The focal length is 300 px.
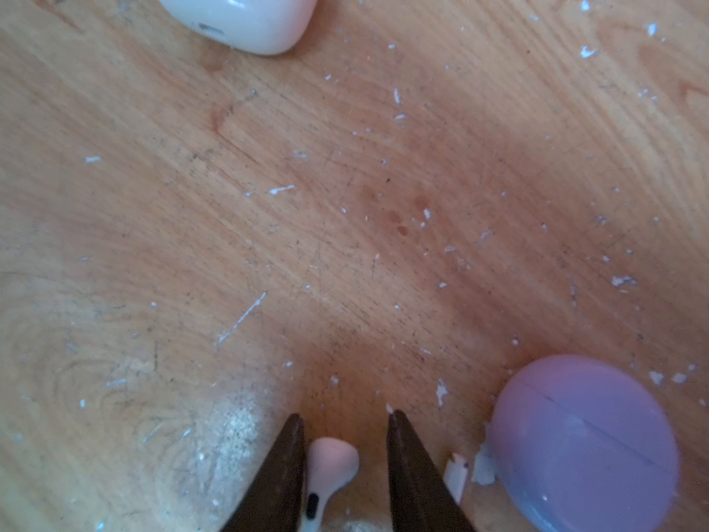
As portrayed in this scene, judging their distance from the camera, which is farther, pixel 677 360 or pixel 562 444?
pixel 677 360

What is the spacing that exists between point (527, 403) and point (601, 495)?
2.8 centimetres

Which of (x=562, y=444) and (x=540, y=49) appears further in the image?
(x=540, y=49)

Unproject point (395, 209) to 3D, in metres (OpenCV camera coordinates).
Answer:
(0.014, -0.019, 0.106)

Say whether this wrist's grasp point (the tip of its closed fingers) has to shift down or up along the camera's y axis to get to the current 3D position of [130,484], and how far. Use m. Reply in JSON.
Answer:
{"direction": "down", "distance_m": 0.018}

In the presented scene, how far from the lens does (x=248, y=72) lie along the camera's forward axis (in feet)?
0.348

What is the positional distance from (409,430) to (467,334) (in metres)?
0.038

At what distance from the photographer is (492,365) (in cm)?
10.5

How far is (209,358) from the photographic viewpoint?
100 millimetres

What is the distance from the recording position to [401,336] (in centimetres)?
10.3

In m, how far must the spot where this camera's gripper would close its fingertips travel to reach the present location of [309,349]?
0.025

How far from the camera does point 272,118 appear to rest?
10.6cm

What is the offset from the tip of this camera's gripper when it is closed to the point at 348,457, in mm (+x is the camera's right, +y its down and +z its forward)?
(2, 10, 2)

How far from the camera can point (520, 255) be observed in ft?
0.353

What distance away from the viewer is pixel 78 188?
0.101m

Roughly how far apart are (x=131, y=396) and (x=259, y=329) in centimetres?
4.6

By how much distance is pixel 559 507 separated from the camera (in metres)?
0.085

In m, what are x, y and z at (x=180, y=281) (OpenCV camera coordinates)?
(-0.060, 0.005, 0.101)

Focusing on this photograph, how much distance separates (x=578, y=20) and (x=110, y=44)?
176 millimetres

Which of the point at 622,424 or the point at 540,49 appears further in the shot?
the point at 540,49

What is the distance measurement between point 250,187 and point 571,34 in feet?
0.437

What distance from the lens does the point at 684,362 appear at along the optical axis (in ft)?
0.357

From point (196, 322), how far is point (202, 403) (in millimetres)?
25

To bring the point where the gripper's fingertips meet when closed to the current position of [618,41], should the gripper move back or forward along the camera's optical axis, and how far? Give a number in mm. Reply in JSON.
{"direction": "forward", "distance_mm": 19}

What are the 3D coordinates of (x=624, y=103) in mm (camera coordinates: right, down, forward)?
(102, -57, 113)
